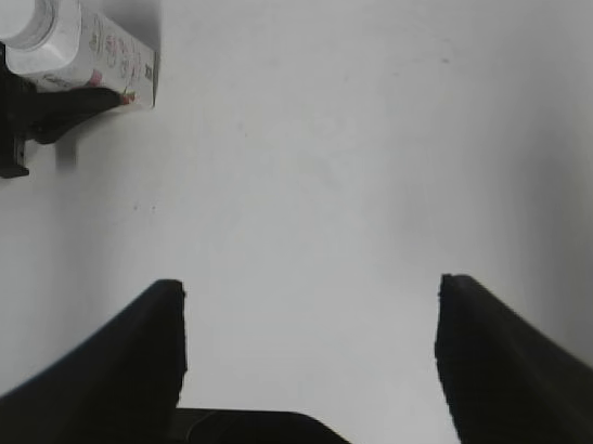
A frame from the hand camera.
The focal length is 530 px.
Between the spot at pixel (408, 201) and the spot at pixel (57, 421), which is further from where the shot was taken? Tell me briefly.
The spot at pixel (408, 201), it's more distant.
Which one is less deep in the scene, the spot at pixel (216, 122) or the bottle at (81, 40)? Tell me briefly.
Looks like the bottle at (81, 40).
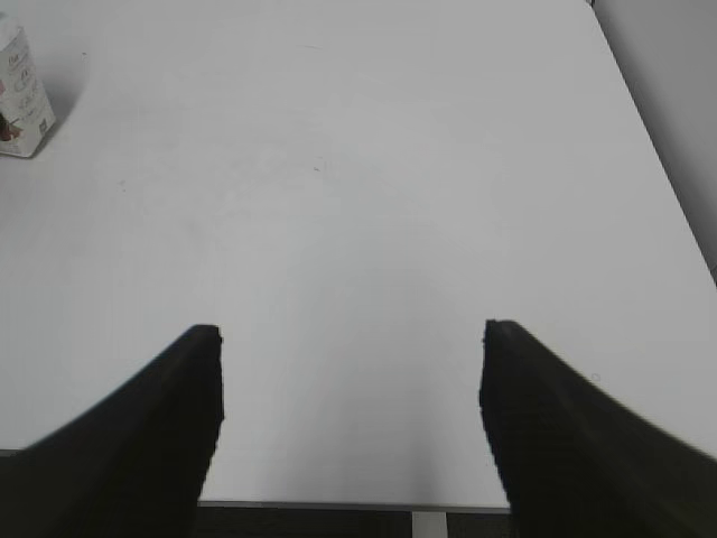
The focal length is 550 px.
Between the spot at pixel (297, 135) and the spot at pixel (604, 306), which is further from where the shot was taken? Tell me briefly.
The spot at pixel (297, 135), it's more distant.
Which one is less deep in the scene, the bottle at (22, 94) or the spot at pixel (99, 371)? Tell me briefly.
Looks like the spot at pixel (99, 371).
